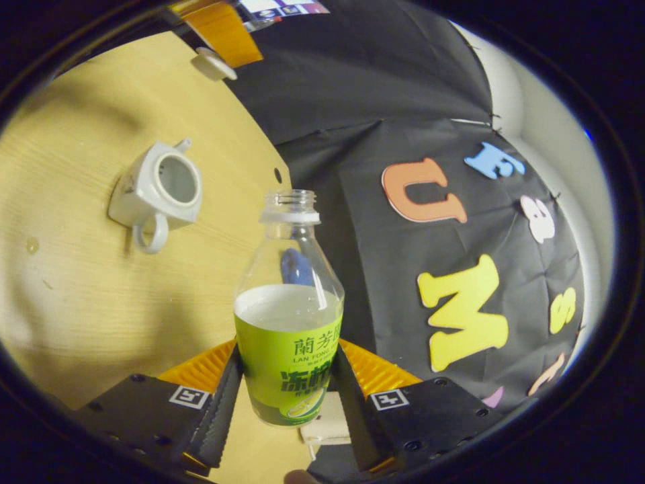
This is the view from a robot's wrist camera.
**Question:** Looking from the camera, how much further away is point (391,152) than point (469,325)? Answer in cm.
**Answer:** Roughly 26.8 centimeters.

**Question:** I want to know how far point (402,191) is from the camera. Answer in cm.
**Answer:** Roughly 74.1 centimeters.

**Question:** What depth does the camera see point (361,195) at? Answer in cm.
**Answer:** Roughly 75.3 centimeters.

**Question:** Kindly provide the distance between point (379,183) and point (469,325). Answer in cm.
**Answer:** Roughly 61.3 centimeters.

